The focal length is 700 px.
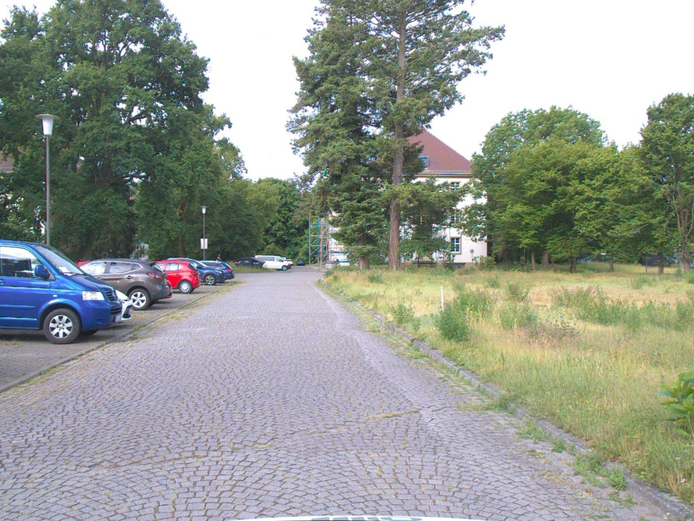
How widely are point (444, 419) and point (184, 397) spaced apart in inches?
115

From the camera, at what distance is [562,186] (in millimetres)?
58277

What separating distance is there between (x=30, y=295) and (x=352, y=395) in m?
8.25

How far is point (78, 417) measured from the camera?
6.93 m

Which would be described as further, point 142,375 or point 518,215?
point 518,215

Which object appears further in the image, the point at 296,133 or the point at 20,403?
the point at 296,133

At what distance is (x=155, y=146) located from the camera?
234ft

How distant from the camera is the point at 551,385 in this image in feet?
24.5

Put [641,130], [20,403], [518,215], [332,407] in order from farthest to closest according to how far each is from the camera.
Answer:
[518,215] → [641,130] → [20,403] → [332,407]

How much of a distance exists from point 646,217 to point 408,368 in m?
39.0

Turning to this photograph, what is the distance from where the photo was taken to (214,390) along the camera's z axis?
8230mm

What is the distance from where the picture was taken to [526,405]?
7.33 m

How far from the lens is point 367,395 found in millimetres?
8130

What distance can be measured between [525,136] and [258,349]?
67.1 m

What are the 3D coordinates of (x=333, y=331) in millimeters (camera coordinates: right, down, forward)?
(-298, 1526, 15819)

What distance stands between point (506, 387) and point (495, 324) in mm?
5979

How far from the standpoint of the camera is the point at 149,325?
17.9 m

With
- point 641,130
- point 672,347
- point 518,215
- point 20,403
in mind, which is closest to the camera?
point 20,403

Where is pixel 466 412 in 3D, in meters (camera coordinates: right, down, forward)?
(1.26, 1.53, 7.46)

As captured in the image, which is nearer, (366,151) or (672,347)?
(672,347)

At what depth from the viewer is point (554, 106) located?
256 feet

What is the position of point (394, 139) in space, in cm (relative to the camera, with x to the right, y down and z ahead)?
(349, -859, 5238)

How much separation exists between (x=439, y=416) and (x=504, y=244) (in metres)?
61.7
